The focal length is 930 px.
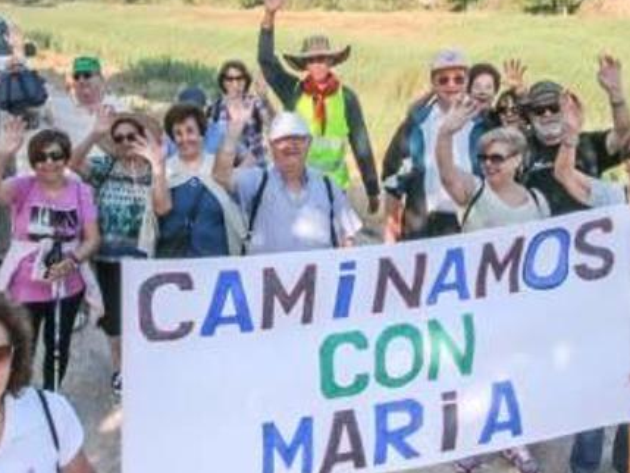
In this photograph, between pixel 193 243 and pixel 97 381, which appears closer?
pixel 193 243

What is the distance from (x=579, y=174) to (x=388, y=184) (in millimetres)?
1483

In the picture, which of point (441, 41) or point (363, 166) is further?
point (441, 41)

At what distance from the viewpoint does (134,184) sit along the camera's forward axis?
17.0ft

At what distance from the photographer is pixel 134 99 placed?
70.2ft

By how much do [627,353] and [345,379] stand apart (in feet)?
3.59

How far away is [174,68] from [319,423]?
82.0 feet

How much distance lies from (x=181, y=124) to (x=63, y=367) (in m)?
1.53

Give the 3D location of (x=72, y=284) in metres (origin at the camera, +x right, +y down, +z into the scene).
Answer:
(-1.30, 0.26, 5.04)

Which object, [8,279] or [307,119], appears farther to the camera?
[307,119]

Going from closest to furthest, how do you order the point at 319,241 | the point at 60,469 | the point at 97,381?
the point at 60,469
the point at 319,241
the point at 97,381

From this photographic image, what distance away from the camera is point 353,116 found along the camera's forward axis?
6337 mm

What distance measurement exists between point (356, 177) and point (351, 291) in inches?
340

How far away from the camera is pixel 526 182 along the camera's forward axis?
4705mm

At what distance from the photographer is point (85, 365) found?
6467mm

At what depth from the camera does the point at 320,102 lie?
626 centimetres

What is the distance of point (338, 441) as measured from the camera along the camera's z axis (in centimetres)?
319

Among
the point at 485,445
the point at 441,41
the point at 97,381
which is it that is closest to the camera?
the point at 485,445

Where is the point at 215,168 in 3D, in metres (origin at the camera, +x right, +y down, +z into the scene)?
(-0.53, -0.36, 5.00)

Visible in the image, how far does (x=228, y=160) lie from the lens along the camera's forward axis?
4.95 metres

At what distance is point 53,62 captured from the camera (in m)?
33.2

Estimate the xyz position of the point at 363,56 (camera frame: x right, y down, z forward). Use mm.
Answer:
(1430, -5290, 27806)

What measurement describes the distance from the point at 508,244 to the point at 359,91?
645 inches
